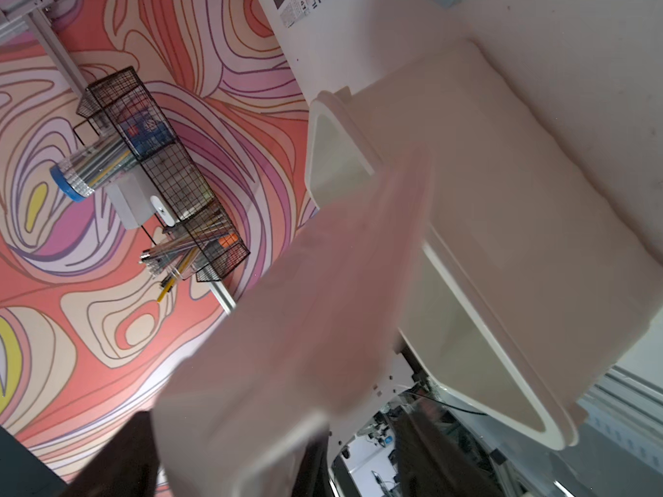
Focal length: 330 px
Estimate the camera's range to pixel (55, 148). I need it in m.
0.566
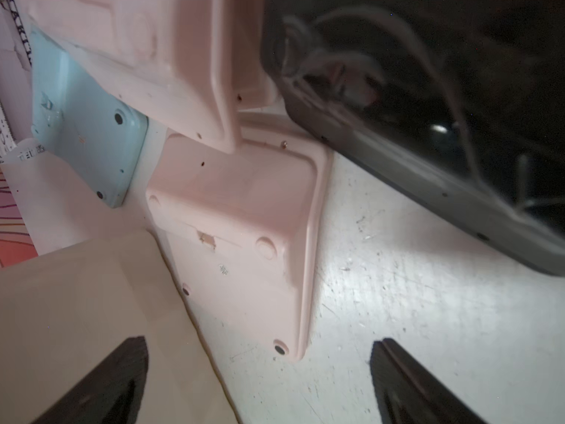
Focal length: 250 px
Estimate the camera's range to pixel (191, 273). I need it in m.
0.194
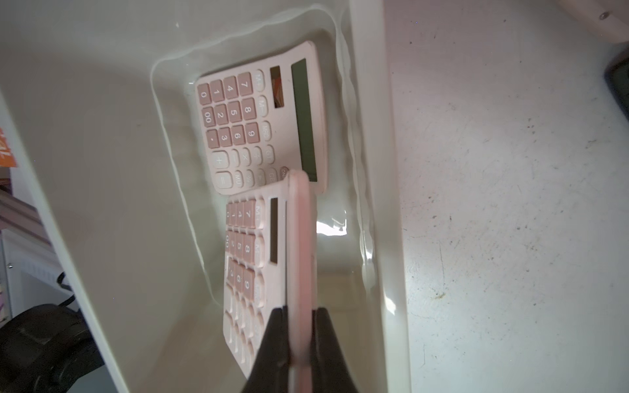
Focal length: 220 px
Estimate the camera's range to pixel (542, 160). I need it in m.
0.198
